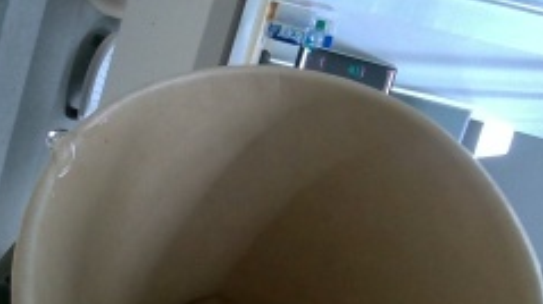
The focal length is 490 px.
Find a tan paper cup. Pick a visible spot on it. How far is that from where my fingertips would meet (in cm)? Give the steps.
Where the fingertips would meet: at (241, 234), depth ≈ 11.2 cm
Tan paper cup: at (260, 187), depth ≈ 12.0 cm
Forward = object depth - fingertip depth = 12.0 - 11.2 = 0.8 cm
Right of the fingertips ≈ 0.5 cm
Down from the fingertips ≈ -1.1 cm
Total distance = √(forward² + right² + down²) = √(0.8² + 0.5² + (-1.1)²) = 1.4 cm
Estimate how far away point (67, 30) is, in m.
1.822
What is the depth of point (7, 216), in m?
1.795
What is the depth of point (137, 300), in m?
0.118
